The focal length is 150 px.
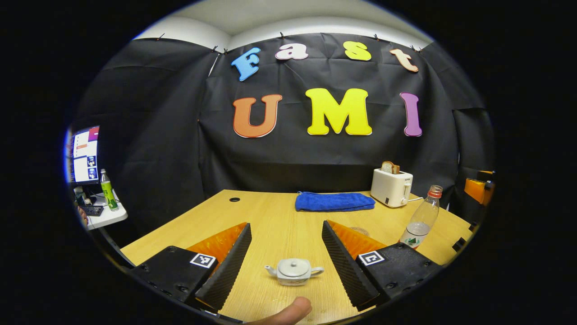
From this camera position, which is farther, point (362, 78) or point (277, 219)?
point (362, 78)

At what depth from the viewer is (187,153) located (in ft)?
2.474

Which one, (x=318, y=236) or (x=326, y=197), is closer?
(x=318, y=236)

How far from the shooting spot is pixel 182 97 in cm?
67.6

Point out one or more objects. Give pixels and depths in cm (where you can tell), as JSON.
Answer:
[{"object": "monitor", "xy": [84, 154]}, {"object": "folded blue towel", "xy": [334, 201], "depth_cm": 56.7}, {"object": "white toaster", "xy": [391, 187], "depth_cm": 48.3}, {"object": "round coaster", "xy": [361, 231]}, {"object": "wooden table", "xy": [279, 221], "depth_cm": 46.4}, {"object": "clear water bottle", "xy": [421, 223]}]

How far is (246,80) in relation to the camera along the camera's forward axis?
2.703 ft

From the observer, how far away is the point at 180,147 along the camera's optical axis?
71.1cm

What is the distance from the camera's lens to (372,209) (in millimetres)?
501

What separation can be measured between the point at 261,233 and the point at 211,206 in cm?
30.4

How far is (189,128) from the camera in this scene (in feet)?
2.485

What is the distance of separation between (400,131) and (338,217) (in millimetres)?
635

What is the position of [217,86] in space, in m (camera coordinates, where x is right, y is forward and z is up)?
(-0.511, 0.820, 0.655)

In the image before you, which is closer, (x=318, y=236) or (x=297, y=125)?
(x=318, y=236)

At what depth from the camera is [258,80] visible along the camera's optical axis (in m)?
0.802

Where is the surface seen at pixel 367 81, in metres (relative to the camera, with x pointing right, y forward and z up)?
(0.492, 0.641, 0.582)

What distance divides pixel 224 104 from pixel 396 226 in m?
1.152

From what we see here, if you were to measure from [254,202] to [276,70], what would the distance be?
940 millimetres

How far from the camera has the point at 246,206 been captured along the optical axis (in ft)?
1.923
